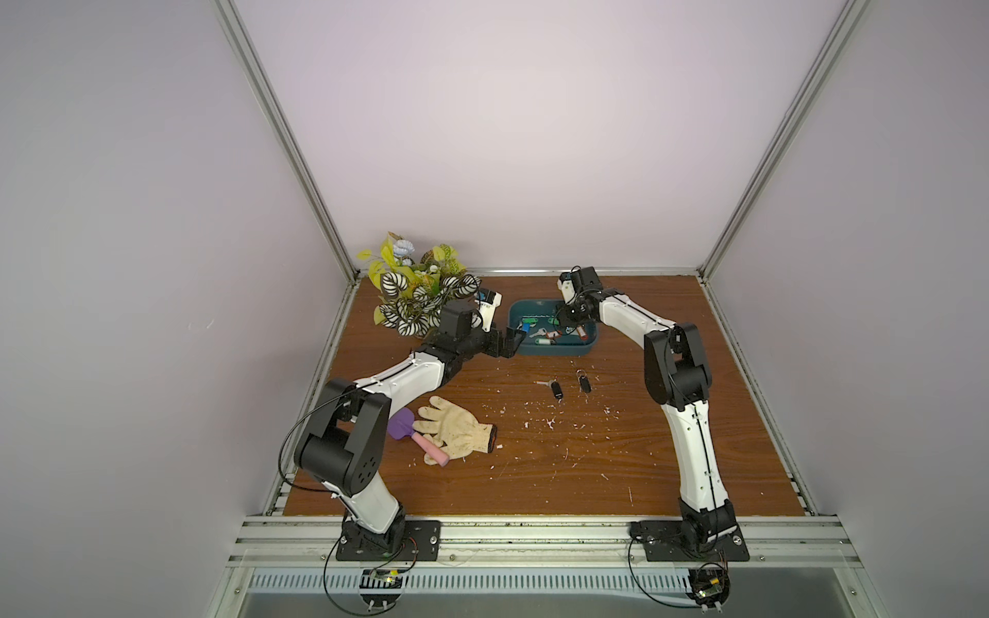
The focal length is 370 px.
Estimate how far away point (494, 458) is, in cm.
86.1
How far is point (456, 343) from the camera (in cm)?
72.7
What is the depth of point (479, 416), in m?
0.92
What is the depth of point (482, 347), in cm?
81.4
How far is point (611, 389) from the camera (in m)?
0.97
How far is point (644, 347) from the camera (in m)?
0.65
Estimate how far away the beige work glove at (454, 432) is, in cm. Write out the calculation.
Real span ≈ 20.4 cm
Opposite edges: (418, 413), (491, 451)
Span in pixels = √((491 − 418)² + (451 − 413)²) = 82 px
Distance from the camera = focal length × real span / span in pixels = 370 × 20.4 / 82 = 92.0 cm
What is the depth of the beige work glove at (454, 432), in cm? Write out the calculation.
Real span ≈ 10.0 cm
Opposite edges: (444, 451), (465, 412)
Span in pixels = √((465 − 444)² + (451 − 412)²) = 44 px
Distance from the camera = focal length × real span / span in pixels = 370 × 10.0 / 44 = 84.1 cm
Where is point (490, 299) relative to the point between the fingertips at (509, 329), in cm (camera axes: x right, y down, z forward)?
-4.3, -7.2, -10.0
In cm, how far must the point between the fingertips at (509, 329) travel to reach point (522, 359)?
14.6
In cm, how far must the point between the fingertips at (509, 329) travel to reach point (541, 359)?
17.4
